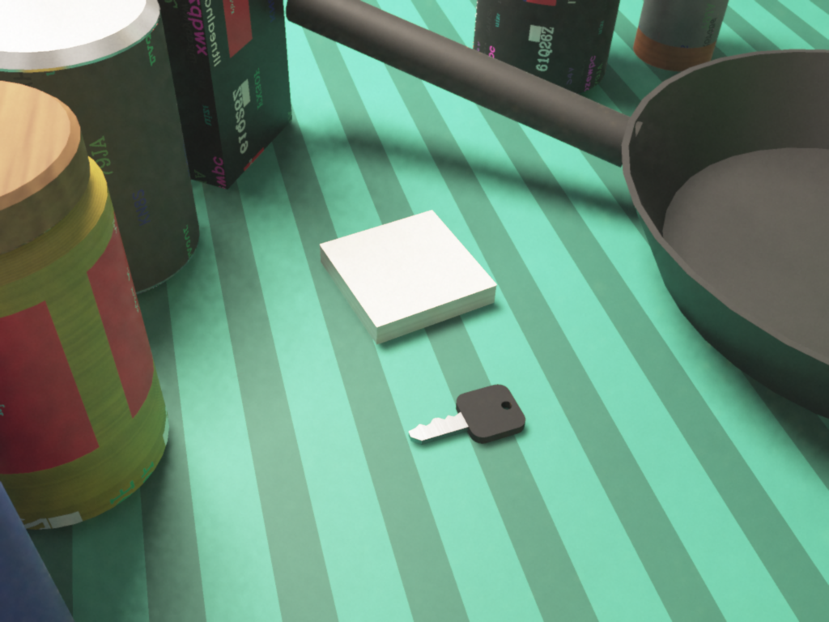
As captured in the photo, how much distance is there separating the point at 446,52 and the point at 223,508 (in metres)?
0.22

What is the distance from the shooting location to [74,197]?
212mm

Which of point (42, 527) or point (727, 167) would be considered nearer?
point (42, 527)

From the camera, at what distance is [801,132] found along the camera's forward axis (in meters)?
0.44

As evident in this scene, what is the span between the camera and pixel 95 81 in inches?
11.11

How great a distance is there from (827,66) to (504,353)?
243 mm

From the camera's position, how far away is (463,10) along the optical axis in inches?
21.61

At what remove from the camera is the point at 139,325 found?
0.849ft

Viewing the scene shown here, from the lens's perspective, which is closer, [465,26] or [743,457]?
[743,457]

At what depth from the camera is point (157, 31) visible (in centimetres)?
29.9

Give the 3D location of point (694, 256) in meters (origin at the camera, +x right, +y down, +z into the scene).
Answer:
(0.123, -0.024, 0.376)

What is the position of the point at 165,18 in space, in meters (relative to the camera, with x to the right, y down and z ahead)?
(-0.102, -0.120, 0.351)

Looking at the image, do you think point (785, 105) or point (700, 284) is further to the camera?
point (785, 105)

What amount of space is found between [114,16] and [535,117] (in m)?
0.18

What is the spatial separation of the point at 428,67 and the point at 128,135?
0.15m

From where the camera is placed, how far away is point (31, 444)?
0.24 metres

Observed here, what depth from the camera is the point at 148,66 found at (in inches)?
11.70
